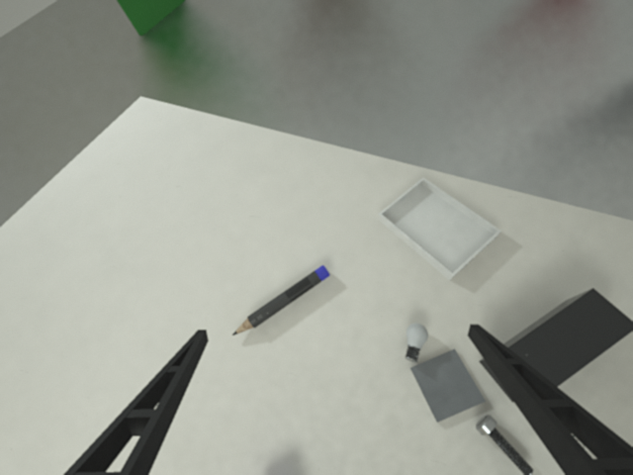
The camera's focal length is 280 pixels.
### Is the spot at 416,68 further away from the camera than the bolt located at 502,443?
Yes.

### Depth to the tray located at 438,227, please.
Close to 37.5 cm.

### By what amount is the marker located at 284,299 deeper than the tile located at 447,385?
About 5.9 cm further away.

### Report the depth value at the bulb located at 415,340.
Maybe 29.9 cm.

